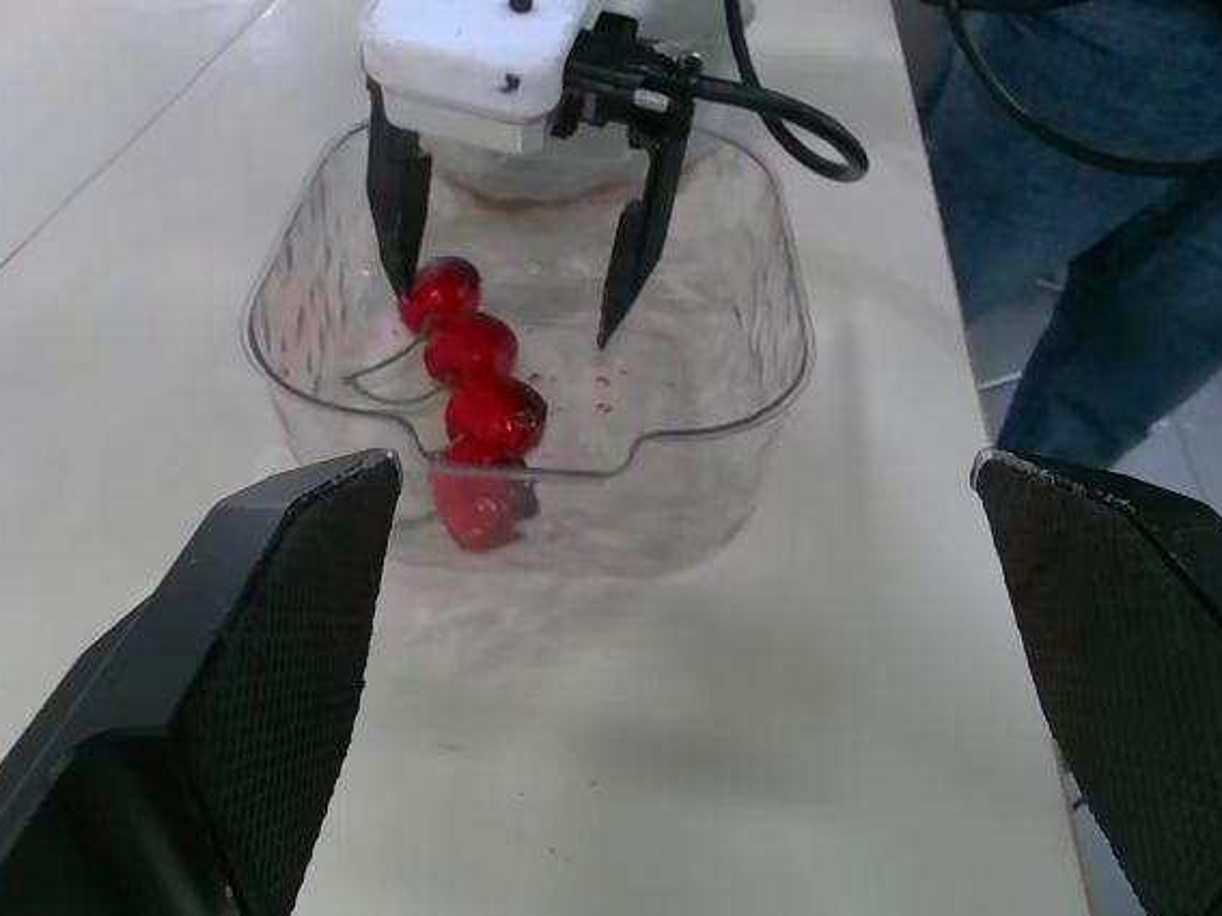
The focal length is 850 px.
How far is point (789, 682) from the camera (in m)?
0.236
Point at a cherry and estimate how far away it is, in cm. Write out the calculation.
Position in the image: (445, 289)
Opposite edges: (401, 304), (480, 276)
Span in pixels = √((480 - 401)² + (304 - 276)²) = 84 px
Physical span ≈ 3.1 cm
Depth = focal length × physical span / span in pixels = 850 × 3.1 / 84 = 31.4 cm
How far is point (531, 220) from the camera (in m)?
0.363
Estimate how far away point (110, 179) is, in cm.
38.4
